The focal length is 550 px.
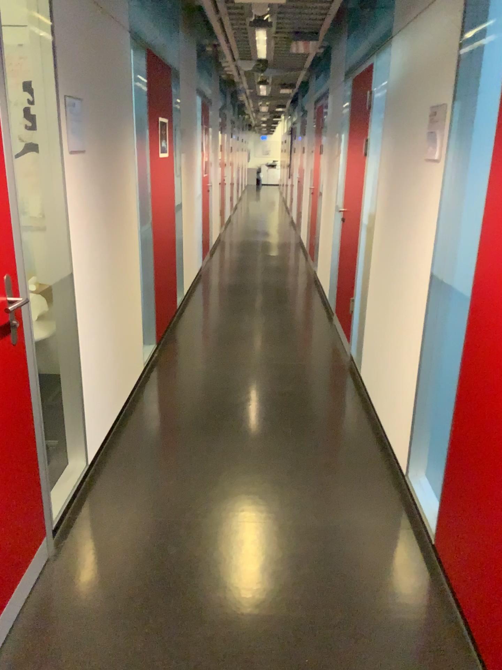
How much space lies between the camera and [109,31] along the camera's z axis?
8.70ft

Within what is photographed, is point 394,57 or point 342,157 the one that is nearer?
point 394,57

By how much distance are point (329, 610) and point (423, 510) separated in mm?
702

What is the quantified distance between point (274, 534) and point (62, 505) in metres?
0.93

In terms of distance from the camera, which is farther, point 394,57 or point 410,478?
point 394,57

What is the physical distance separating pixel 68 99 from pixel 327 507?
205 centimetres

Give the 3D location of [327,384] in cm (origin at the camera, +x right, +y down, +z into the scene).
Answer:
(51, 38, 366)

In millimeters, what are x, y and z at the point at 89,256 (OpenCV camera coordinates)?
(-745, -329, 2555)

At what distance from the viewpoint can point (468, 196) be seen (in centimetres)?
215

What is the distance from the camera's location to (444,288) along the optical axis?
233cm

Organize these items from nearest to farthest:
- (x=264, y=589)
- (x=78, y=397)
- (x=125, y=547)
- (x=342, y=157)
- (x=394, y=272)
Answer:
(x=264, y=589)
(x=125, y=547)
(x=78, y=397)
(x=394, y=272)
(x=342, y=157)

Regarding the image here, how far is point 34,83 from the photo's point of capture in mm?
1857

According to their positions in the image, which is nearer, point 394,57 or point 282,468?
point 282,468

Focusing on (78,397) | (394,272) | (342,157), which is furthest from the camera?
(342,157)

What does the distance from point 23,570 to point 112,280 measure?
153 centimetres

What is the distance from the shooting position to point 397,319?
2883 mm

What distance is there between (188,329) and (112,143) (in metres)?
2.31

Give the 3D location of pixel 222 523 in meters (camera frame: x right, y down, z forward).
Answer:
(-0.12, 0.83, 2.34)

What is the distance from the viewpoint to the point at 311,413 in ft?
11.0

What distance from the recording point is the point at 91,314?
2621 millimetres

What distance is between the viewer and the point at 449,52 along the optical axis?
2.13 metres

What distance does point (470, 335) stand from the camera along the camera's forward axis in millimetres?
1866

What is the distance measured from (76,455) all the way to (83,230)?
3.49 feet
